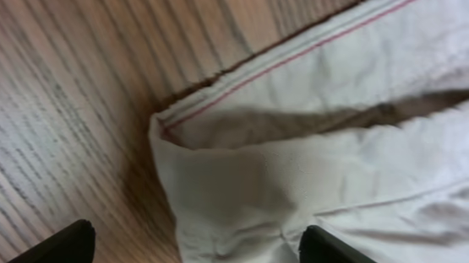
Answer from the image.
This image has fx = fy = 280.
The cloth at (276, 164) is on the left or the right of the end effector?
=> right
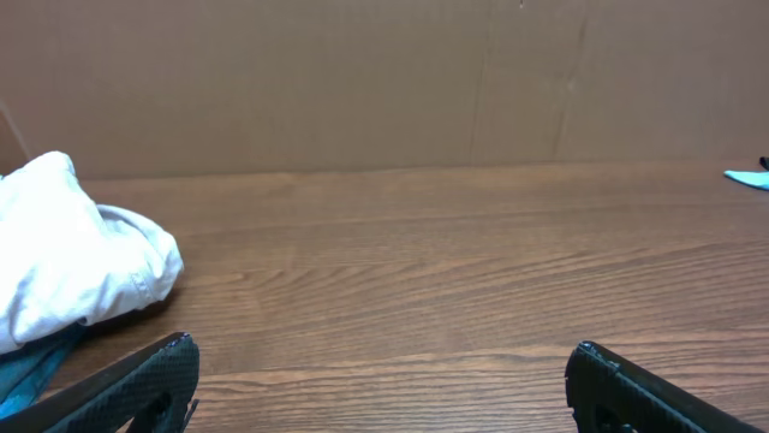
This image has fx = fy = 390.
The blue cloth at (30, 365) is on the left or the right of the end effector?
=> left
